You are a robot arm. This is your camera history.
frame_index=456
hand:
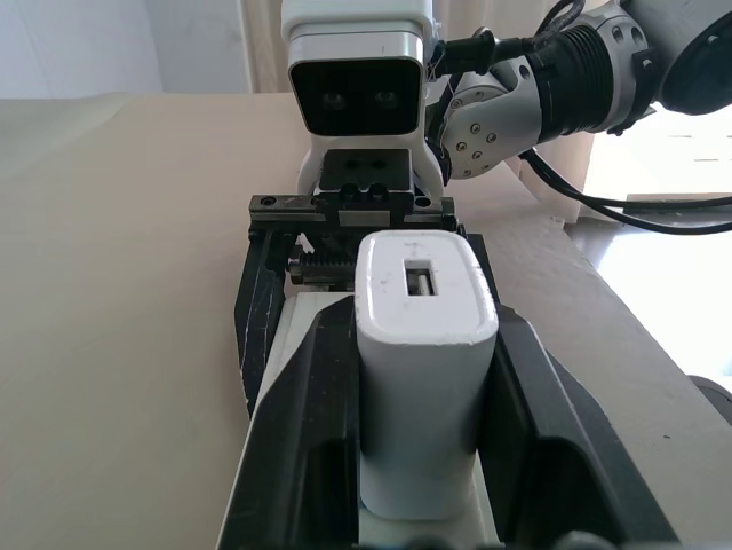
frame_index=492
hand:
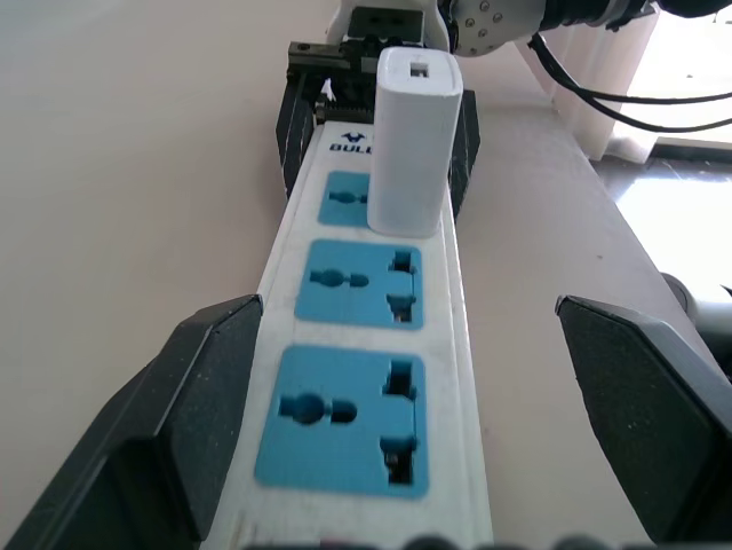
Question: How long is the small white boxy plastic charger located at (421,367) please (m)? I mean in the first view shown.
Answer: approximately 0.057 m

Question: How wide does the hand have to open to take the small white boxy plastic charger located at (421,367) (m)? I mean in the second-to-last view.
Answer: approximately 0.019 m

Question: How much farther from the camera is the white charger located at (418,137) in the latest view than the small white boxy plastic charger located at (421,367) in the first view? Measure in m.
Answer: 0.057 m

